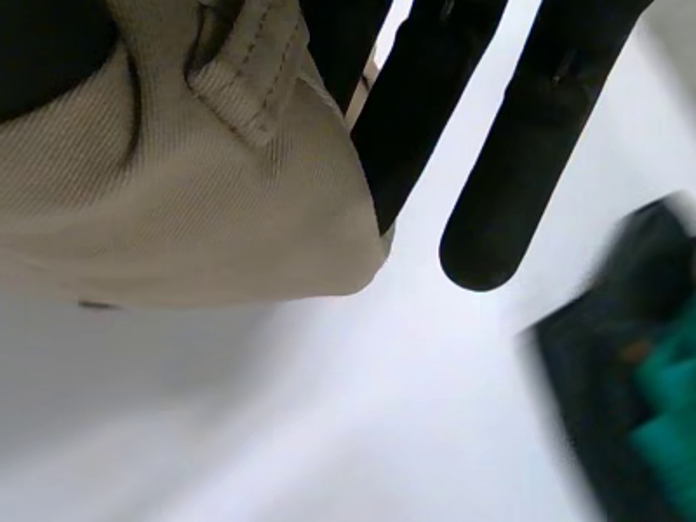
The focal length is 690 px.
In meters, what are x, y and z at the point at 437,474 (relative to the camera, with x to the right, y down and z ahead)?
(0.038, 0.091, 0.298)

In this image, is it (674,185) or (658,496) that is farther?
(674,185)

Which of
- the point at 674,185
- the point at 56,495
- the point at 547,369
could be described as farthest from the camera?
the point at 674,185

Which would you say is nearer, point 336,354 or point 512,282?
point 336,354

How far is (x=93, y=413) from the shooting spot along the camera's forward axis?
21.3 cm

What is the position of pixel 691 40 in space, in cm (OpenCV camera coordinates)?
(30.2, -19.5, 64.3)

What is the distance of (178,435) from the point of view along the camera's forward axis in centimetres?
22.9

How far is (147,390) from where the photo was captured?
0.743 ft

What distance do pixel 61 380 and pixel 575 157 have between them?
372 mm

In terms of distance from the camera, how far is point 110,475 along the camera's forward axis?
211 millimetres

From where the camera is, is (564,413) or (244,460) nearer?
(244,460)

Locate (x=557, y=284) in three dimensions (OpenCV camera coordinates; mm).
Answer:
(116, 13, 401)

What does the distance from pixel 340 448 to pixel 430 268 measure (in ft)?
0.342

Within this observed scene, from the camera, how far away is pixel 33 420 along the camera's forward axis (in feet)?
0.659

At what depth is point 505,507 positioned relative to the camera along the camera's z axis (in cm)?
31.9

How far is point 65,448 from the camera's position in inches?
8.06

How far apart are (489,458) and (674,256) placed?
188 mm

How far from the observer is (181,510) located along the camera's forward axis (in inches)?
8.77

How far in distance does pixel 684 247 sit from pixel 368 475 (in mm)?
265

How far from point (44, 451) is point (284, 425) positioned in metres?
0.089

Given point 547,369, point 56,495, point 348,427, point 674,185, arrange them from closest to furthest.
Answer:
1. point 56,495
2. point 348,427
3. point 547,369
4. point 674,185

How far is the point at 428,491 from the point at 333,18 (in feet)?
0.709

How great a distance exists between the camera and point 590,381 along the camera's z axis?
355mm
